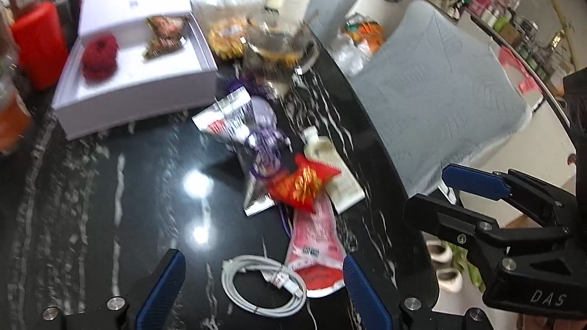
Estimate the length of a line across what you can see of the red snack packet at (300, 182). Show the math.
Physical size ≈ 5.6 cm
Endpoints: (286, 204), (316, 161)
Apparent size = √((316 − 286)² + (204 − 161)²) = 52 px
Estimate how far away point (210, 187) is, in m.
0.26
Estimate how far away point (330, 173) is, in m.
0.25
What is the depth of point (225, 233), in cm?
24.2
